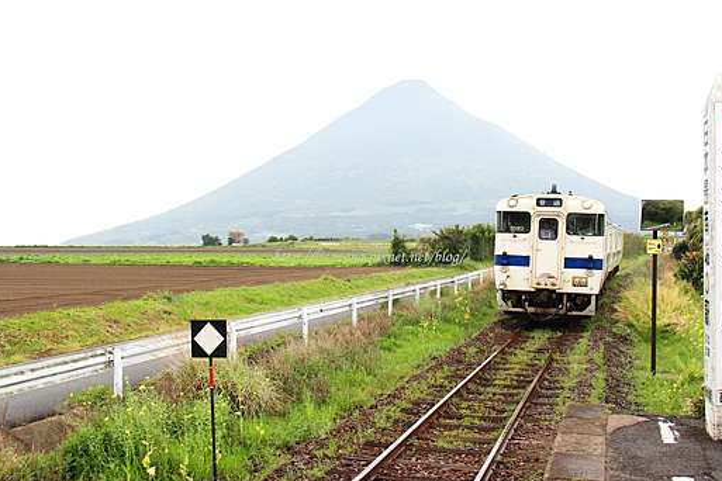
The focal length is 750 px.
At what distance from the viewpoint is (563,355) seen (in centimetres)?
1544

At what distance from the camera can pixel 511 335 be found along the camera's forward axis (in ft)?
60.1

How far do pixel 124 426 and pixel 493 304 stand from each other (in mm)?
18426

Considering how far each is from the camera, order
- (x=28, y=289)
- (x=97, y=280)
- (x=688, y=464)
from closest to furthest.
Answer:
1. (x=688, y=464)
2. (x=28, y=289)
3. (x=97, y=280)

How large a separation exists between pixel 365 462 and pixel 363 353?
5.52 m

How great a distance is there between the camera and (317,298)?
96.3ft

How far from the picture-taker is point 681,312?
18.7m

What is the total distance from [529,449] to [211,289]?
24.7 meters

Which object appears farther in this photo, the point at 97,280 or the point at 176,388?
the point at 97,280

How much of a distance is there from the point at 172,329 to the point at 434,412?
1145 cm

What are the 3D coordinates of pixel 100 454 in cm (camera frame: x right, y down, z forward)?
(-260, 214, 751)

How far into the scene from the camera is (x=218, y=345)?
784 centimetres

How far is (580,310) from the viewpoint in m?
19.1

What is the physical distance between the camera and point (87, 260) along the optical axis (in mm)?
62621

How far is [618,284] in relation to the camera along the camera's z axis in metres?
35.0

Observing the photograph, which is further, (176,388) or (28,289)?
(28,289)

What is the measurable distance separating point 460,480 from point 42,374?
4893 mm

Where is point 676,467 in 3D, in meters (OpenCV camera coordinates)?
(3.24, 2.34, 7.67)

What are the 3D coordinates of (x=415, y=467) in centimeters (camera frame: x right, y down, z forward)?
(58, 239, 788)

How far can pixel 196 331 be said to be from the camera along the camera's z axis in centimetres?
790

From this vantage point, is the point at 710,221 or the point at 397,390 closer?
the point at 710,221

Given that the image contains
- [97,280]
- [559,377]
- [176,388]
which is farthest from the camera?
[97,280]

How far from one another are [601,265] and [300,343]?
8615 mm
